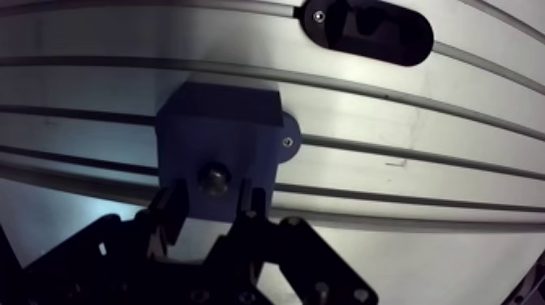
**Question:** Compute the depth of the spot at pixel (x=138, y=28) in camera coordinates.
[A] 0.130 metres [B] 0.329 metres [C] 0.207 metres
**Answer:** C

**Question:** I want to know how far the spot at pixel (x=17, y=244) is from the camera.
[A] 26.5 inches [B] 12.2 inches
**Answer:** B

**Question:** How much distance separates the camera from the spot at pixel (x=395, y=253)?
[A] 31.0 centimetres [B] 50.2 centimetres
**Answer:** A

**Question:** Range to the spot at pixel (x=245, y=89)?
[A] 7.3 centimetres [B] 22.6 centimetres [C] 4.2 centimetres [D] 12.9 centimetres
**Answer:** B

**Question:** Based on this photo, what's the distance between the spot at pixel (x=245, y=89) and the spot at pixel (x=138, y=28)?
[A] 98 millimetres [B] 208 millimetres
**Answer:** A

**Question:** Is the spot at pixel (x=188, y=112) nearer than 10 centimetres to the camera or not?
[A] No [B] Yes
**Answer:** A

